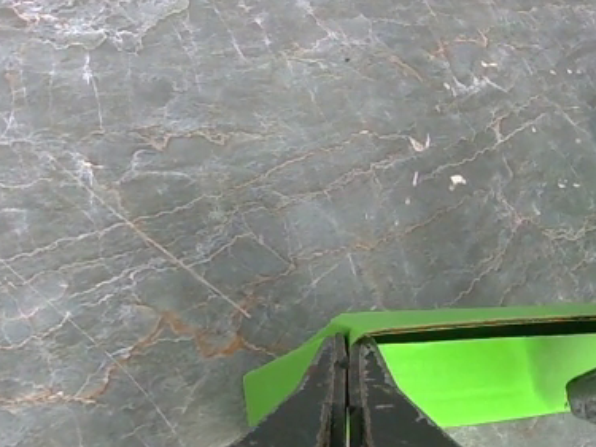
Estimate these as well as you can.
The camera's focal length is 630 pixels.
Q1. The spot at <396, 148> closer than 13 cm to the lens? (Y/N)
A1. N

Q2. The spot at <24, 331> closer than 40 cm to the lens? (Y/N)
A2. Y

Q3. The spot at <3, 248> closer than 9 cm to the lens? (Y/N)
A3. N

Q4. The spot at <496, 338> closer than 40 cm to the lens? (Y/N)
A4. Y

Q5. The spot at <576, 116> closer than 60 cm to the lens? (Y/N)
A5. Y

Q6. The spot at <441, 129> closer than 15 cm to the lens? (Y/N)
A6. N

